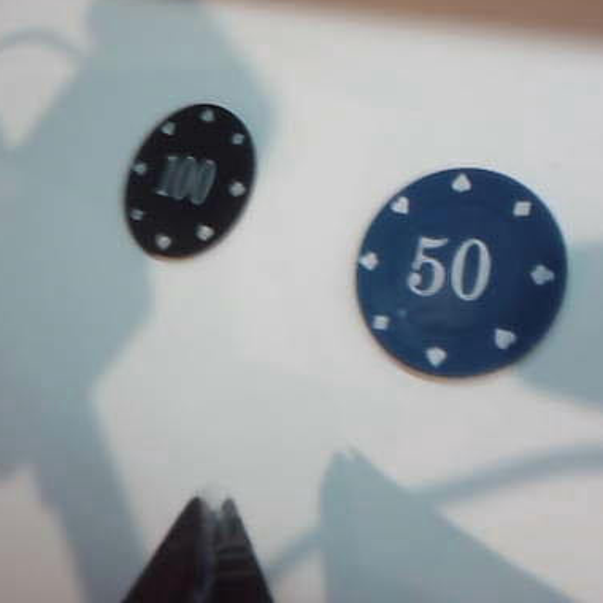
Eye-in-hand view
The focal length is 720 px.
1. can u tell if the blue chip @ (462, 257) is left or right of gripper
right
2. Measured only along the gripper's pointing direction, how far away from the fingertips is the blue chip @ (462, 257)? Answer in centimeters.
about 4.8 centimeters
